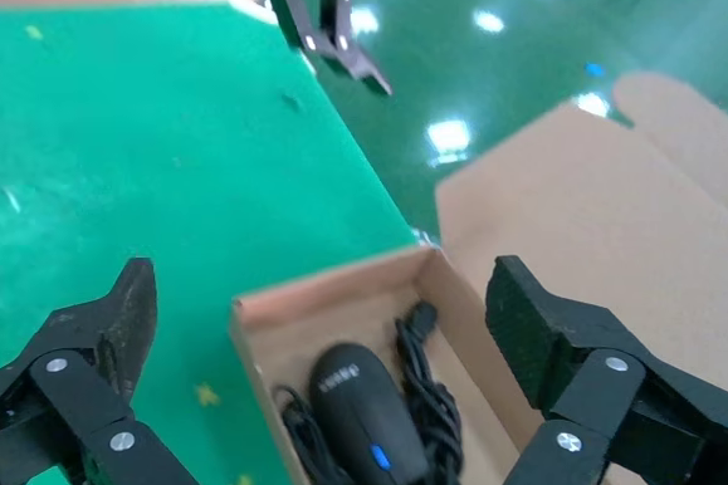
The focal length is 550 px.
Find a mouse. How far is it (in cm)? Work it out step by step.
Pixel: (362, 415)
Edge pixels: (326, 437), (404, 401)
Size in pixels = √((404 − 326)² + (437 − 401)²) = 86 px
True size ≈ 6.2 cm
Distance from the camera = focal length × true size / size in pixels = 550 × 6.2 / 86 = 39.7 cm
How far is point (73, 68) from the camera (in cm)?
59.3
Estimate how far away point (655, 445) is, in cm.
9.7
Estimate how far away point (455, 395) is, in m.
0.46
